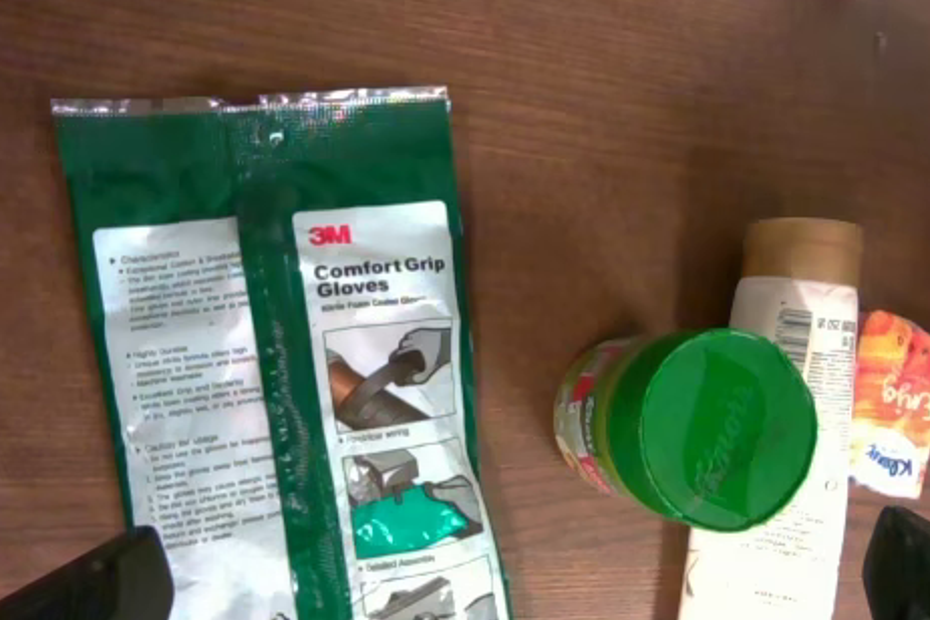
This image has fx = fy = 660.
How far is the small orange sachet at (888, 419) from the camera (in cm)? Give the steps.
Actual size ≈ 8.0 cm
Opposite edges: (869, 488), (915, 325)
Size in pixels = √((915 − 869)² + (488 − 325)²) = 169 px
Depth = focal length × actual size ÷ size in pixels = 660 × 8.0 ÷ 169 = 31.2 cm
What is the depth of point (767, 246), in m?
0.277
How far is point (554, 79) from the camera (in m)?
0.297
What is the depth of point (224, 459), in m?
0.239
